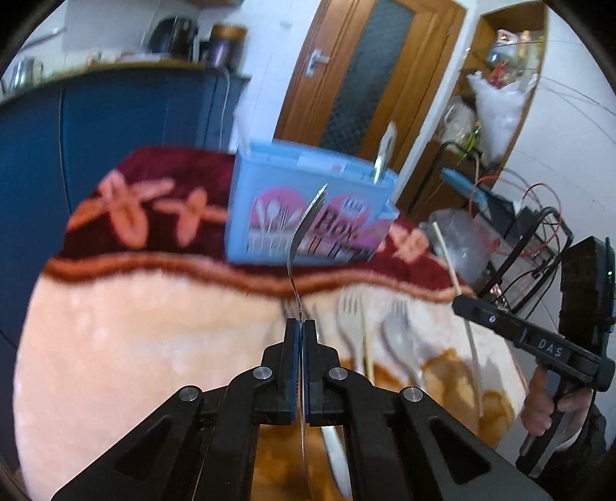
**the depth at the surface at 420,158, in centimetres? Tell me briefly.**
The range from the camera to the surface at 420,158 is 122.3 cm.

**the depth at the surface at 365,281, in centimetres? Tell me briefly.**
The range from the camera to the surface at 365,281 is 26.2 cm.

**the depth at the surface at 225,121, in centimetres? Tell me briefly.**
The range from the camera to the surface at 225,121 is 118.9 cm.

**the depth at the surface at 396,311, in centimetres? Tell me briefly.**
The range from the camera to the surface at 396,311 is 22.8 cm.

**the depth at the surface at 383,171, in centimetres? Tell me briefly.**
The range from the camera to the surface at 383,171 is 27.1 cm.

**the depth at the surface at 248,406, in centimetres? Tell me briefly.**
The range from the camera to the surface at 248,406 is 6.1 cm.

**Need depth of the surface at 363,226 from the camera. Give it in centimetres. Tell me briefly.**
The range from the camera to the surface at 363,226 is 25.0 cm.

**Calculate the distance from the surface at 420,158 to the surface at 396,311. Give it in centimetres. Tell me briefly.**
A string stretched from the surface at 420,158 to the surface at 396,311 would measure 136.4 cm.

